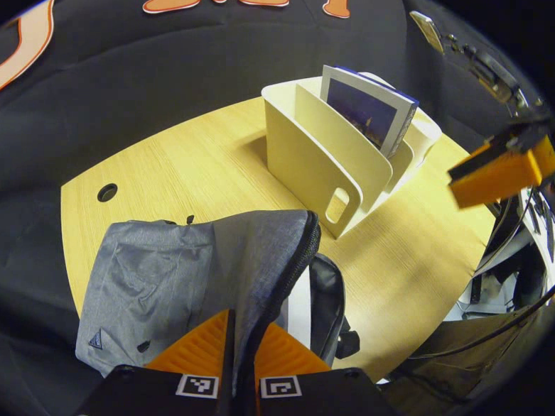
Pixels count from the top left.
**Question:** Guess how far the spot at pixel (x=112, y=299) is from the lens. Reply in plain English.
**Answer:** That's 252 mm.

**Question:** Estimate how far from the lens the spot at pixel (x=281, y=331) is. Reply in plain English.
**Answer:** That's 106 mm.

**Question:** Say whether the spot at pixel (x=180, y=62) is located less than 720 mm from the camera that shot this. Yes or no?
**Answer:** yes

**Question:** Need depth of the spot at pixel (x=241, y=129) from the camera. Reply in plain English.
**Answer:** I'd estimate 539 mm.

**Question:** What depth would a depth sensor at the camera report for the spot at pixel (x=379, y=103)? Reply in plain English.
**Answer:** Approximately 280 mm.

**Question:** What is the distance between the camera and the spot at pixel (x=71, y=258)? Reply in plain English.
**Answer:** Roughly 309 mm from the viewpoint.

